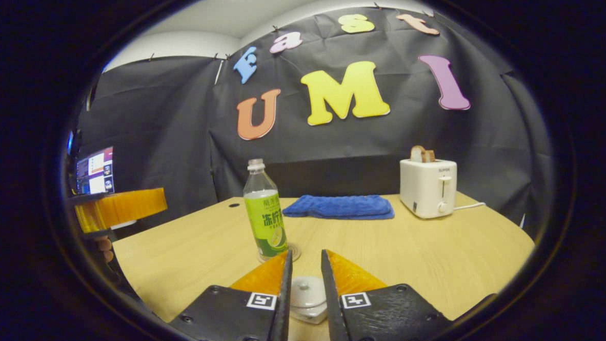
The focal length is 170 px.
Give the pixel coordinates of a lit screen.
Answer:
[96,171]

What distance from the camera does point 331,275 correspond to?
3.55 inches

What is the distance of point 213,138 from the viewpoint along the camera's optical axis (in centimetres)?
102.2

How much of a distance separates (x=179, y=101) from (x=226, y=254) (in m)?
1.249

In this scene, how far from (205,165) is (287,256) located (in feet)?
3.671

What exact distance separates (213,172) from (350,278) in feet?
3.780

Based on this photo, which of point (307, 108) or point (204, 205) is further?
point (204, 205)

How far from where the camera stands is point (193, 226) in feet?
1.625

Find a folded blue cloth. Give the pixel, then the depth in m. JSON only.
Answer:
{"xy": [338, 206], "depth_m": 0.518}

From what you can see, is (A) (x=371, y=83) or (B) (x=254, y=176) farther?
(A) (x=371, y=83)

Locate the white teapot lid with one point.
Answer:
[306, 299]

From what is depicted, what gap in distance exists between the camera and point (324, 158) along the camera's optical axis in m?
0.683

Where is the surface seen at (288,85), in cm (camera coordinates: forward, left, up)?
(76.4, 7.8, 50.6)

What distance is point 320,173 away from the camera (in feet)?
2.311

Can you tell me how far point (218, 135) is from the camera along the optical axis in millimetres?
991

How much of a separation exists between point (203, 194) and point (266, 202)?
952mm

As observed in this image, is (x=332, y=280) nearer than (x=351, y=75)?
Yes

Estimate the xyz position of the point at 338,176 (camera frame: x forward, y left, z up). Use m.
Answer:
(0.671, -0.146, -0.026)

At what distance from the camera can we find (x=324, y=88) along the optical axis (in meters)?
0.664

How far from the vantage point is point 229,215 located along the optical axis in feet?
2.025

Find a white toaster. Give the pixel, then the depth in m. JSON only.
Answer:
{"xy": [428, 188], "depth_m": 0.320}
